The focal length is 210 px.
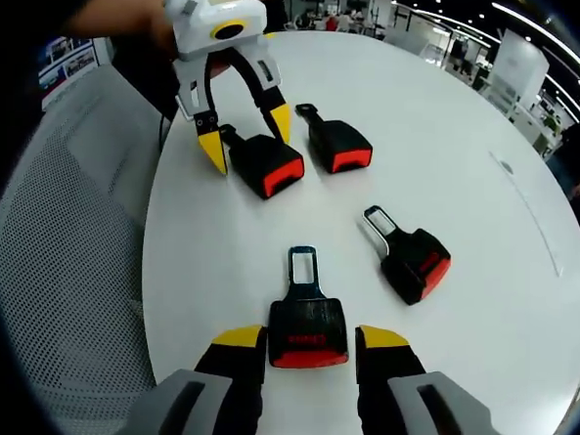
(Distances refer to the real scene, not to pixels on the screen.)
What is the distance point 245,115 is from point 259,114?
0.072 ft

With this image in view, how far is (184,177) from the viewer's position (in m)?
0.230

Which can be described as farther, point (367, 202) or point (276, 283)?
point (367, 202)

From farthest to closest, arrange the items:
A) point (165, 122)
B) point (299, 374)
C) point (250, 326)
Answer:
point (165, 122) → point (299, 374) → point (250, 326)

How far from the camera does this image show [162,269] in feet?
0.552

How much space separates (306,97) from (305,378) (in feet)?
1.283

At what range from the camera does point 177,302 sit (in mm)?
152

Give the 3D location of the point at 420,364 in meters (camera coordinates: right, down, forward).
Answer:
(0.053, 0.060, 0.057)

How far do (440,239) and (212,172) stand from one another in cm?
26.3

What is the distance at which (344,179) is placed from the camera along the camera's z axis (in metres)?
0.215

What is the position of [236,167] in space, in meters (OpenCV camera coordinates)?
(-0.060, -0.055, 0.220)

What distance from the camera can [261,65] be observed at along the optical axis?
171 mm

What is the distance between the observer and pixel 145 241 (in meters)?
0.185

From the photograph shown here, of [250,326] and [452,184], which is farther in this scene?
[452,184]

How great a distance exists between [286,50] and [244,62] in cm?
60.2

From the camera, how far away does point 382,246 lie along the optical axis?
0.173 meters

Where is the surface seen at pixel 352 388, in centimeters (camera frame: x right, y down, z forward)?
(4.5, 12.8, 11.2)

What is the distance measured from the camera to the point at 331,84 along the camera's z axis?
1.189 ft

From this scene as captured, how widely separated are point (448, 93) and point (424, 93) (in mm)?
170

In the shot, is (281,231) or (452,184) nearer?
(281,231)

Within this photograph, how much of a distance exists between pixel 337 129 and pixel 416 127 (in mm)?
179

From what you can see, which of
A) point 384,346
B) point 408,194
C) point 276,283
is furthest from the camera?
point 408,194

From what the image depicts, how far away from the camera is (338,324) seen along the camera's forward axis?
117 millimetres
